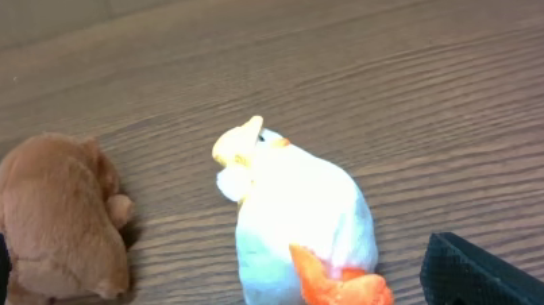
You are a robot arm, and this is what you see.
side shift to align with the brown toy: 9 centimetres to the left
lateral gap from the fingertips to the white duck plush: 4 centimetres to the right
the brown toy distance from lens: 25 centimetres
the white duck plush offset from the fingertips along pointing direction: 10 centimetres
